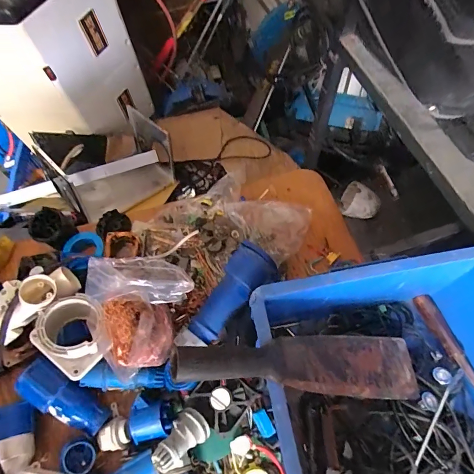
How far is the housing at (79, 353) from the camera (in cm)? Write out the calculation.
Edges: (101, 306), (48, 359)
Physical size ≈ 11.7 cm
Apparent size = √((101 − 48)² + (359 − 306)²) = 75 px
Focal length ≈ 350 px
Depth = focal length × physical size ÷ apparent size = 350 × 11.7 ÷ 75 = 54.6 cm
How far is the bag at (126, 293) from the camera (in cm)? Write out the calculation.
Edges: (126, 258), (126, 379)
Physical size ≈ 17.5 cm
Apparent size = 379 − 258 = 121 px
Depth = focal length × physical size ÷ apparent size = 350 × 17.5 ÷ 121 = 50.6 cm
